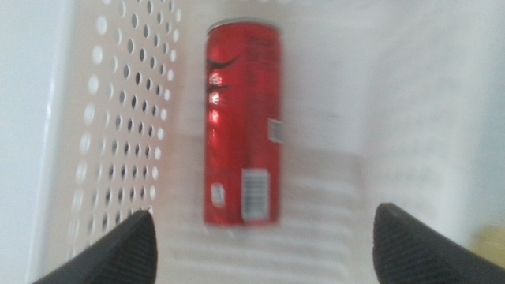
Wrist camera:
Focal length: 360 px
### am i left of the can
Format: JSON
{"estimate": false}

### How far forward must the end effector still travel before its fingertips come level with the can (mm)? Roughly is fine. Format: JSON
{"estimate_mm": 123}

